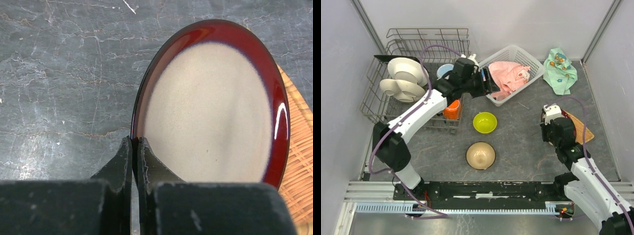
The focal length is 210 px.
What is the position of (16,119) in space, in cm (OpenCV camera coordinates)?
(-15.4, 0.2, 21.9)

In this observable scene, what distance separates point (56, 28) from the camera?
239 mm

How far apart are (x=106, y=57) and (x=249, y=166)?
0.197 metres

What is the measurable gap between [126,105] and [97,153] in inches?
2.50

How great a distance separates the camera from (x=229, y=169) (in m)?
0.206

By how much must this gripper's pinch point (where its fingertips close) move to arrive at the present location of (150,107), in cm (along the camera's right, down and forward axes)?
(1.0, -2.5, 0.9)

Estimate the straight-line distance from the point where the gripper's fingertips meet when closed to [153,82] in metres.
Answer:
0.046

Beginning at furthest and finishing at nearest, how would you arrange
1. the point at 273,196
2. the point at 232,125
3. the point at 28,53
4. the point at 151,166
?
1. the point at 28,53
2. the point at 232,125
3. the point at 151,166
4. the point at 273,196

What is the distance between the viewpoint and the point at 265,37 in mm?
289

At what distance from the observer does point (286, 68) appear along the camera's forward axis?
0.948 feet

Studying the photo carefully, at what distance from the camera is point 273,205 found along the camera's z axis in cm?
3.4

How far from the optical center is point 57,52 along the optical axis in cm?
23.6

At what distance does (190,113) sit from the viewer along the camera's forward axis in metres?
0.178

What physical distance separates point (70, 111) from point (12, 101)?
6.5cm

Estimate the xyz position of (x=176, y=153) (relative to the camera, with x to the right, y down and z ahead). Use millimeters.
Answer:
(16, 29, 172)

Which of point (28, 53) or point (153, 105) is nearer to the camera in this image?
point (153, 105)

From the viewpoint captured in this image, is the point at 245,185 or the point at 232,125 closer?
the point at 245,185

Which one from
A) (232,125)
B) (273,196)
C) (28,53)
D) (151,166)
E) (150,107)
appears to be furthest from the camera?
(28,53)

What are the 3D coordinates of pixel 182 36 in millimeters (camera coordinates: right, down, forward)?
(20, -64, 169)

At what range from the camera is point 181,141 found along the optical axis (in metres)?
0.174

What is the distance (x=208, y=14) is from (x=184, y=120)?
17.5 cm

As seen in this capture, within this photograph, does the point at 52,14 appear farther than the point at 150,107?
Yes

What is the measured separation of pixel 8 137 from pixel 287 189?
31.4cm

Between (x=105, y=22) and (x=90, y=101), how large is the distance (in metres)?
0.098

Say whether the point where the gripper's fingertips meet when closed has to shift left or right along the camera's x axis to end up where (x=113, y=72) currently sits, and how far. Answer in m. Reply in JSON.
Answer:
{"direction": "left", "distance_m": 0.037}

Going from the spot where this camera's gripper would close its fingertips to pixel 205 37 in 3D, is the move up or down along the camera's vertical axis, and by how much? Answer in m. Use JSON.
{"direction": "up", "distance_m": 0.084}

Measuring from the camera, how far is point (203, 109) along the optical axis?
186 mm
